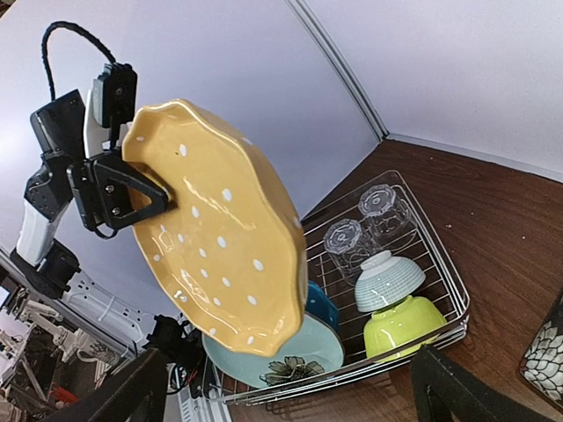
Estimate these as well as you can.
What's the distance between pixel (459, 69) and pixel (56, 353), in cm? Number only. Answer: 480
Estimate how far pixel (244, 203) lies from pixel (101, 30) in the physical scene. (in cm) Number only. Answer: 66
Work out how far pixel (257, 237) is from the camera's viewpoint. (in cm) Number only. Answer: 17
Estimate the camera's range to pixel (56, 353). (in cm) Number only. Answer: 291
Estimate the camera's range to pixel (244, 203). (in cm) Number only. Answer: 17
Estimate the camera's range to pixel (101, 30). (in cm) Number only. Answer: 51
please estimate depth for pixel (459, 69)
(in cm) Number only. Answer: 44
